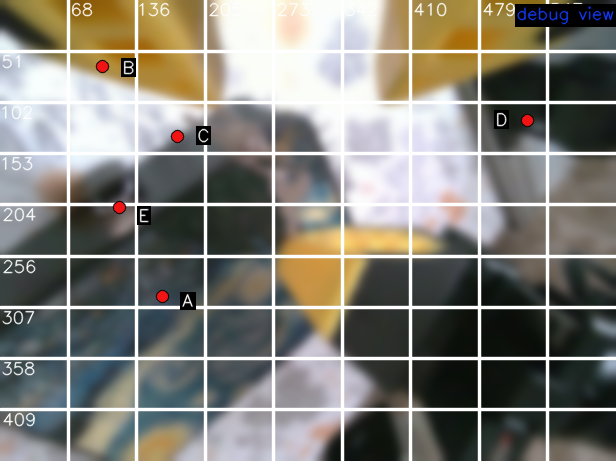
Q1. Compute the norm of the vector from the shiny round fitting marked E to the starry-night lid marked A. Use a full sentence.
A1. The estimated distance from the starry-night lid marked A to the shiny round fitting marked E is 5.9 centimetres.

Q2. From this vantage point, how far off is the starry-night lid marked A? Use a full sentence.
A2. The camera is separated from the starry-night lid marked A by 22.6 centimetres.

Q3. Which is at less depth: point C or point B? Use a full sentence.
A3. Between point B and point C, the nearer to the camera turns out to be point B.

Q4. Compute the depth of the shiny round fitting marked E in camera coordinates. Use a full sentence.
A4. The z-distance from the camera to the shiny round fitting marked E is 21.7 centimetres.

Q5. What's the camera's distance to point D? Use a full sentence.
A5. Relative to the camera, point D sits at a depth of 43.4 centimetres.

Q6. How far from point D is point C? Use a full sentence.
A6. The vector from point C to point D has a length of 39.2 centimetres.

